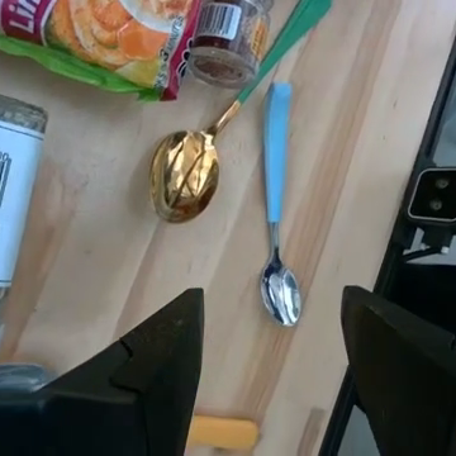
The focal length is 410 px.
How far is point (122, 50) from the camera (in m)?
0.176
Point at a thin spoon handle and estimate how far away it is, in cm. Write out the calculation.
Pixel: (278, 105)
Endpoints: (268, 222), (280, 83)
Apparent size = √((280 - 268)² + (222 - 83)²) = 140 px
Physical size ≈ 8.6 cm
Depth = focal length × physical size / apparent size = 410 × 8.6 / 140 = 25.2 cm
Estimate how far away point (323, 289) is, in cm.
30.2
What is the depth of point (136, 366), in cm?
6.5
